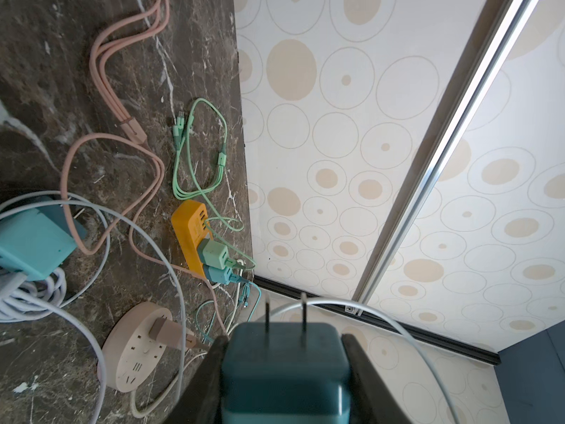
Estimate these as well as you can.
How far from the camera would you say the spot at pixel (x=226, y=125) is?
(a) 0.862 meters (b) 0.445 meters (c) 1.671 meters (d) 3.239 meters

(b) 0.445 meters

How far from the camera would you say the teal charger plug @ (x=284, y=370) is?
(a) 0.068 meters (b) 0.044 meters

(a) 0.068 meters

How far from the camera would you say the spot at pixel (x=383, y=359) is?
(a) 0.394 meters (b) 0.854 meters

(b) 0.854 meters

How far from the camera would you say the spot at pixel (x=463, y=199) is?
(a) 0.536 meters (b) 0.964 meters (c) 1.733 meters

(a) 0.536 meters

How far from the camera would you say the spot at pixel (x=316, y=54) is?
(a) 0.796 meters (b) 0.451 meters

(b) 0.451 meters

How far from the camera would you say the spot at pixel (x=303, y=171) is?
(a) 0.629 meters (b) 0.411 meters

(a) 0.629 meters

